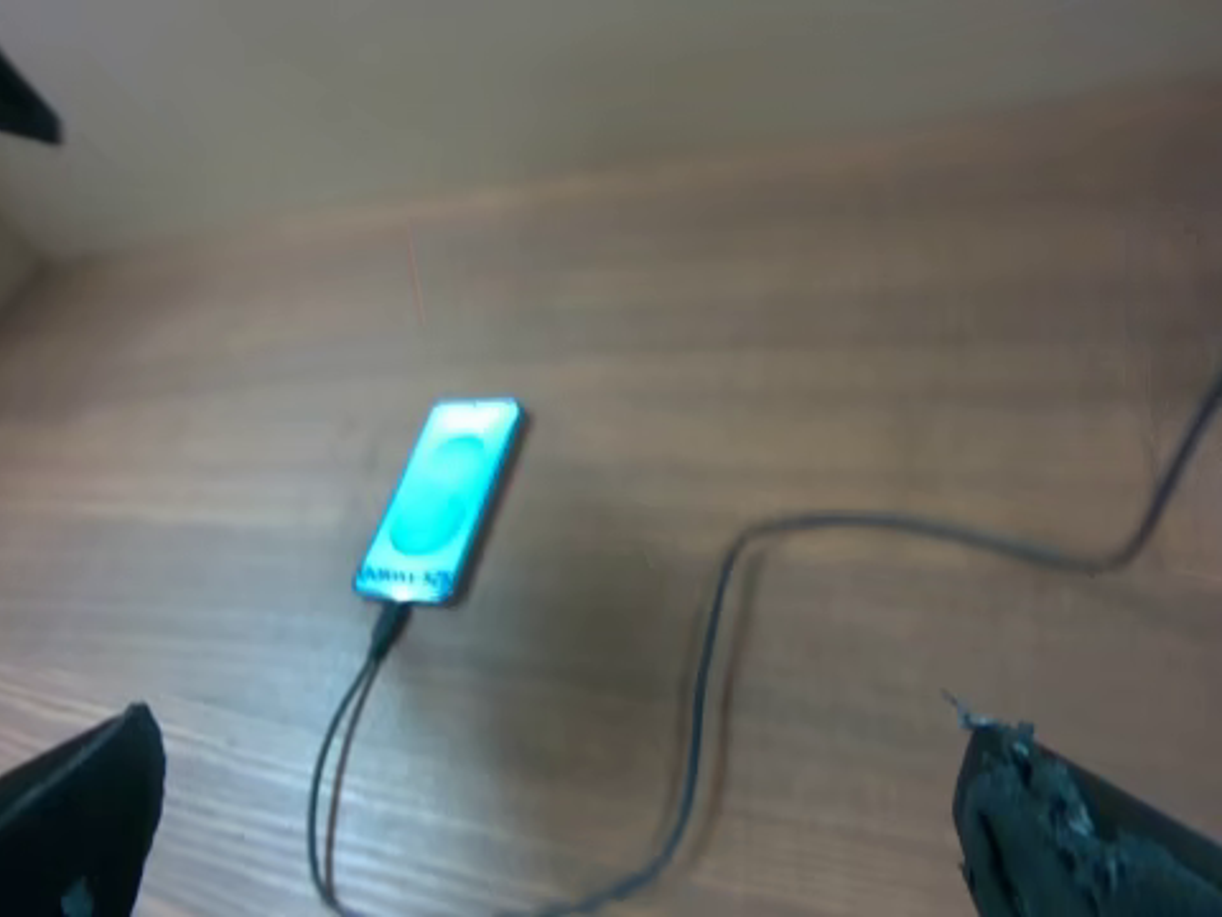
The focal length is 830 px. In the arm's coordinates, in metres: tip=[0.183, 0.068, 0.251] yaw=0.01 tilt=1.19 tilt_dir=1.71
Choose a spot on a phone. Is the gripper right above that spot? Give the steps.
Phone: at (421, 551)
Going straight down, the gripper lands: below the image
Gap right in the image ≈ -0.172 m
Gap up in the image ≈ 0.246 m
Image right, in the arm's axes = (cos(yaw), sin(yaw)) = (cos(0.01), sin(0.01)) = (1.000, 0.010)
Image up, in the arm's axes = (-sin(yaw), cos(yaw)) = (-0.010, 1.000)
Move = gap right · image right + gap up · image up = -0.172 · (1.000, 0.010) + 0.246 · (-0.010, 1.000) = (-0.174, 0.244) m
Goal = tip + move = (0.183, 0.068) + (-0.174, 0.244) = (0.009, 0.312) m
Distance to move = √((-0.174)² + 0.244²) = 0.300 m
Lined up (within 0.02 m)? 0.300 ≥ 0.02, so no
